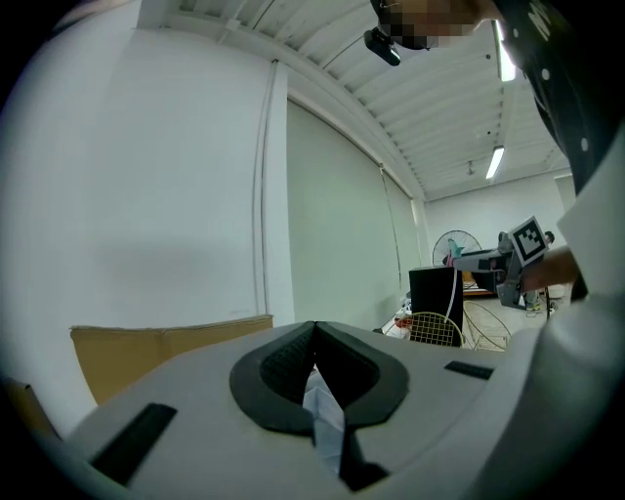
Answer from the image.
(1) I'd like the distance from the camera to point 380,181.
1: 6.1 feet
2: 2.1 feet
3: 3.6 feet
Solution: 1: 6.1 feet
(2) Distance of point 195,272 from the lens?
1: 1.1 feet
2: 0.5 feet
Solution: 1: 1.1 feet
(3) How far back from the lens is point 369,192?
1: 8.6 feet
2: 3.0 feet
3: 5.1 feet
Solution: 3: 5.1 feet
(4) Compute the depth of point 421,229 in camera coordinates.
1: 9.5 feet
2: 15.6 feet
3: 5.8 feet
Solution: 1: 9.5 feet
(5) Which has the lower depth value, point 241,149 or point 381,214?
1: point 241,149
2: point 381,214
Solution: 1: point 241,149
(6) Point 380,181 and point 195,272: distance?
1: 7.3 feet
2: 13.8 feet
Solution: 1: 7.3 feet
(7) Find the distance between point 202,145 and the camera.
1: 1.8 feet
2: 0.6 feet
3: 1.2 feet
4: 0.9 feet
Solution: 3: 1.2 feet
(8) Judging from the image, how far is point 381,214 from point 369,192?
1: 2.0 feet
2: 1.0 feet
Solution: 2: 1.0 feet
